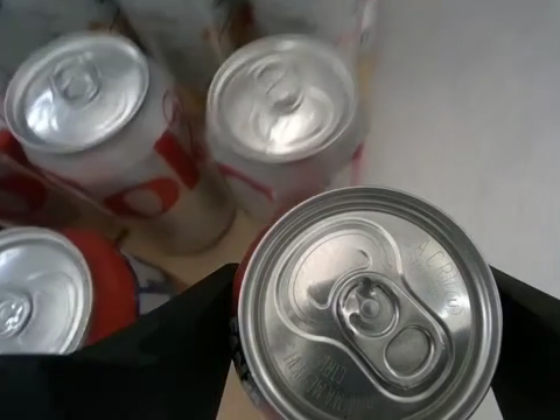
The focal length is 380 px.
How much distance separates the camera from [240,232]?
0.252 meters

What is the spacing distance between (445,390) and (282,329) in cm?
3.4

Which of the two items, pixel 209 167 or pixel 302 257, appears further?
pixel 209 167

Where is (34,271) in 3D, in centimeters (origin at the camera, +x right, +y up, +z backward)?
(-7.7, -1.9, -12.5)

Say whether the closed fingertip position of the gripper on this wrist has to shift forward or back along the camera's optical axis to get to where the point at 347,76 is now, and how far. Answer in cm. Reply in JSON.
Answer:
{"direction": "forward", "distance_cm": 3.1}

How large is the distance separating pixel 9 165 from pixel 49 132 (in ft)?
0.128

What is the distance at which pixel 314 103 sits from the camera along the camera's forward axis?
136 millimetres

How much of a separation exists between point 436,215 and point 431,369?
3.2 cm

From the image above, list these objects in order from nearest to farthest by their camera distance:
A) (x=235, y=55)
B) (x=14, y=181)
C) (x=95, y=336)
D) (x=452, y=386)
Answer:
(x=452, y=386)
(x=95, y=336)
(x=235, y=55)
(x=14, y=181)

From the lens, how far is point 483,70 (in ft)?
1.084

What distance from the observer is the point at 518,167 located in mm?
293

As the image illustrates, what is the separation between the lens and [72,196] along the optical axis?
0.667 feet

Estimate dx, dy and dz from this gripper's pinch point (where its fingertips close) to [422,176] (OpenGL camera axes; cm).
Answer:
(9.8, 4.7, -19.2)

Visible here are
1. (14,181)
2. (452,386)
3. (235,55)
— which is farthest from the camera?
(14,181)

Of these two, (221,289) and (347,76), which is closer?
(221,289)

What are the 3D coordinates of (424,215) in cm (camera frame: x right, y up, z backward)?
(3.2, -0.1, -8.2)

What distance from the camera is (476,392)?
0.229ft

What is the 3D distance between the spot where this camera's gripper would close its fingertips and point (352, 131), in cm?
5.5

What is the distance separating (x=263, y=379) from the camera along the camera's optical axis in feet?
0.243

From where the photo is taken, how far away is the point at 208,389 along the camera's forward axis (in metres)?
0.075

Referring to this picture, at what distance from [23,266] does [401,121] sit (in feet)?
0.938

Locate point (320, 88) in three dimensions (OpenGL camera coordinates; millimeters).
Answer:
(15, 45, -138)

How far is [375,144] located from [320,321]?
0.858 ft

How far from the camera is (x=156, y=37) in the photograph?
0.200 meters

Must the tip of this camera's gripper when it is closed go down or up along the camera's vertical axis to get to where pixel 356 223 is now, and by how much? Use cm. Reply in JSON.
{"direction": "up", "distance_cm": 1.7}

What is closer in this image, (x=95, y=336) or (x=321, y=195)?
(x=321, y=195)

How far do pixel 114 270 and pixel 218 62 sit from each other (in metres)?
0.136
